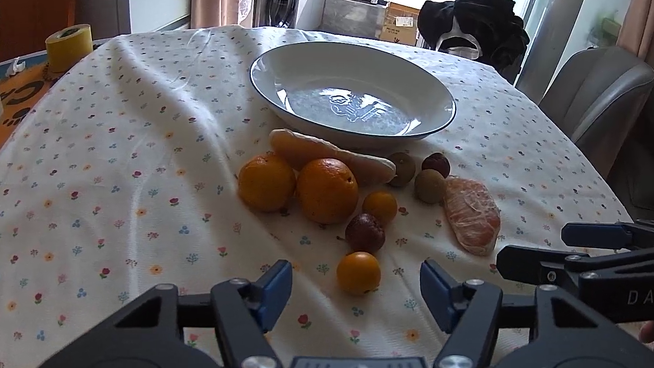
- The white plate vs the dark wrinkled fruit @ (365, 233), which is nearer the lens?
- the dark wrinkled fruit
- width of the dark wrinkled fruit @ (365, 233)?
- 0.9 in
- Jaw opening for the small orange fruit @ (267, 180)?
- 1.5 in
- Estimate how far from the lens the small orange fruit @ (267, 180) is.
- 8.2 in
